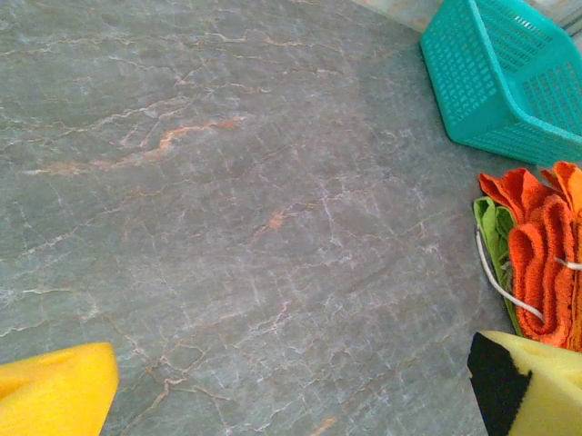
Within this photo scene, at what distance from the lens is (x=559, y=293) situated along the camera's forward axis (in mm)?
408

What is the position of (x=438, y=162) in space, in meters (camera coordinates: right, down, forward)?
(0.206, -0.077, 0.482)

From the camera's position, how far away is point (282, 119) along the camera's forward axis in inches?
14.34

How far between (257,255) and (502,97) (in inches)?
13.77

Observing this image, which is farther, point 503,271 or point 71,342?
point 503,271

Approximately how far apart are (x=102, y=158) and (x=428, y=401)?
35.4 cm

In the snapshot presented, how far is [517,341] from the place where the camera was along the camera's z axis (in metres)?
0.083

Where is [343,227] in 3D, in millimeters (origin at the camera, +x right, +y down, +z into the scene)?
(56, 9, 356)

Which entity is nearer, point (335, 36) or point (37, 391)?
point (37, 391)

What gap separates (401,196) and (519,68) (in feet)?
1.622

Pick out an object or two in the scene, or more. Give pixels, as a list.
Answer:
- teal basket (509, 82)

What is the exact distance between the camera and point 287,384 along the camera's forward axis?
0.273 meters

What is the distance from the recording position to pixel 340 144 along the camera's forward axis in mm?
394

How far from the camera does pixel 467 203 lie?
1.591 ft

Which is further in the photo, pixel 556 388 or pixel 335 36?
pixel 335 36

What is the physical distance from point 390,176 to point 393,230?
0.068m

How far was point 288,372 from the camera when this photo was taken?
10.89 inches

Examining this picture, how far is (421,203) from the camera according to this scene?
433mm
